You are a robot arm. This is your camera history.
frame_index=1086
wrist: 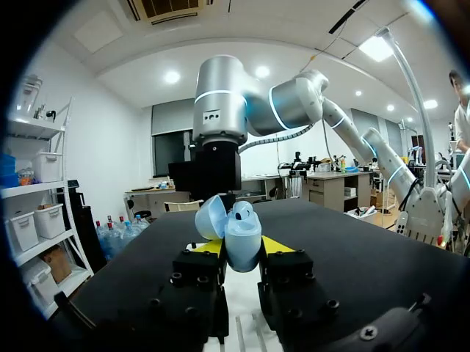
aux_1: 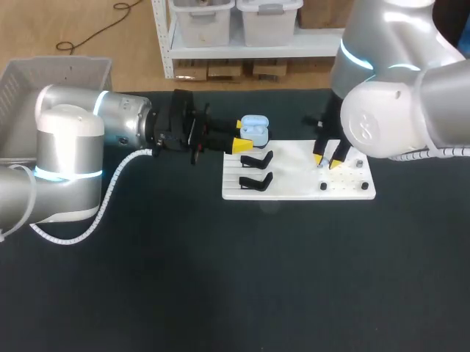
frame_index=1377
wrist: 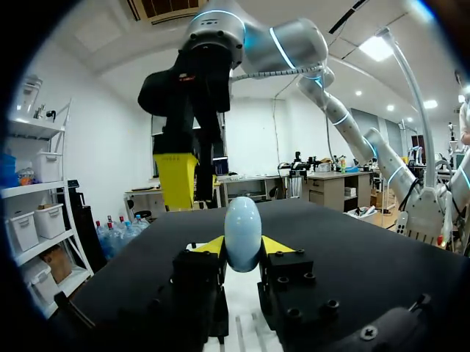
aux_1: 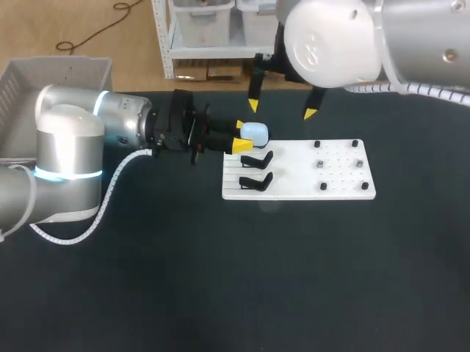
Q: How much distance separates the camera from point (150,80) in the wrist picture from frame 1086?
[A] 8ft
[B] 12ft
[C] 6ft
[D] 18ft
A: C
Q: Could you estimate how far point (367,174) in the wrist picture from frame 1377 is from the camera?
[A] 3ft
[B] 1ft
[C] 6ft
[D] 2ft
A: C
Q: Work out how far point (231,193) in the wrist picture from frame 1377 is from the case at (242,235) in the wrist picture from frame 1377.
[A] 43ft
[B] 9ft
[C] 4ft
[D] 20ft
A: B
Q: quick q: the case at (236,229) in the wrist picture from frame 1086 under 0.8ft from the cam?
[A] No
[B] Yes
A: B
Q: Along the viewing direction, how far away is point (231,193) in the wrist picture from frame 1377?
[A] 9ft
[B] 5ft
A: A
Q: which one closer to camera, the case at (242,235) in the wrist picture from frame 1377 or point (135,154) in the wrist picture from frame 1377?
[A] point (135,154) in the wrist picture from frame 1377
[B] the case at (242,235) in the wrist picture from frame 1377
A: B
